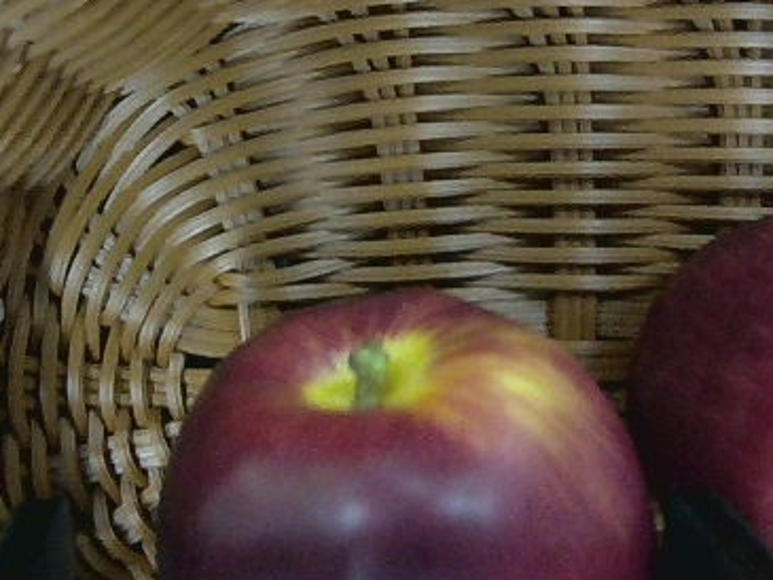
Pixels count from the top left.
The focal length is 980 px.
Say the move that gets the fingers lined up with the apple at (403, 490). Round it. right by 0 centimeters, then up by 2 centimeters
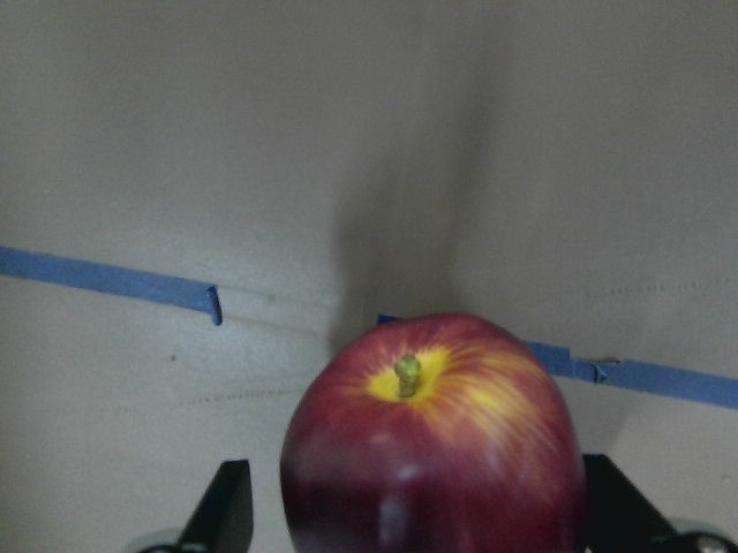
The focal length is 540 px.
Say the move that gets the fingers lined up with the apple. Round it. right by 0 centimeters, then up by 3 centimeters
